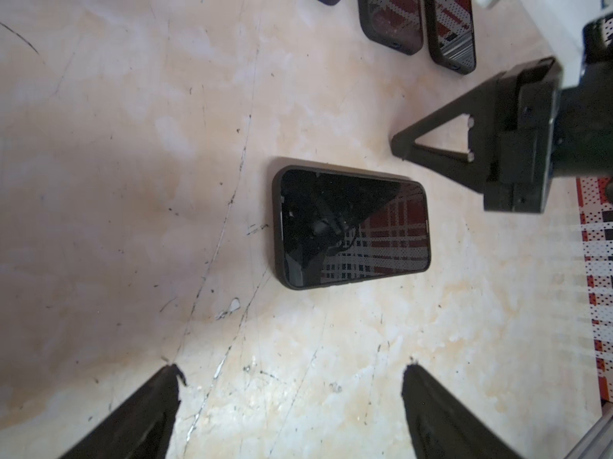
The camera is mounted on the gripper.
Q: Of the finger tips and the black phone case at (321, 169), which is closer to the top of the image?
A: The black phone case at (321, 169) is nearer the top of the image than the finger tips.
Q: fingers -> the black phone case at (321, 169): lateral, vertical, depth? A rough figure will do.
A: It's 1 inch to the right, 2 inches up and 5 inches forward.
